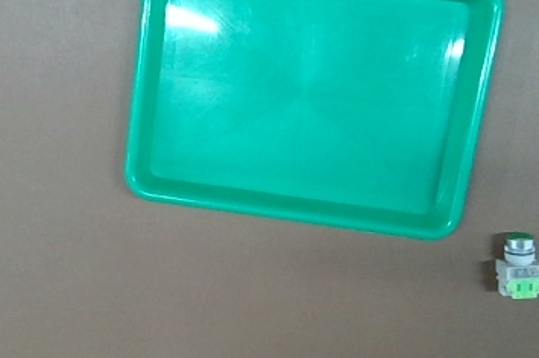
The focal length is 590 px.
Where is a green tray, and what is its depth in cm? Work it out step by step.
Location: (312, 87)
Edges: (137, 68), (481, 111)
Size in the image = sqrt((481 - 137)^2 + (111 - 68)^2) = 347 px
True size ≈ 33.4 cm
Depth = focal length * true size / size in the image = 590 * 33.4 / 347 = 56.8 cm
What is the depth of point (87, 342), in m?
0.655
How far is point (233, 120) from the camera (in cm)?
60.1
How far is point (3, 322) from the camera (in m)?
0.657
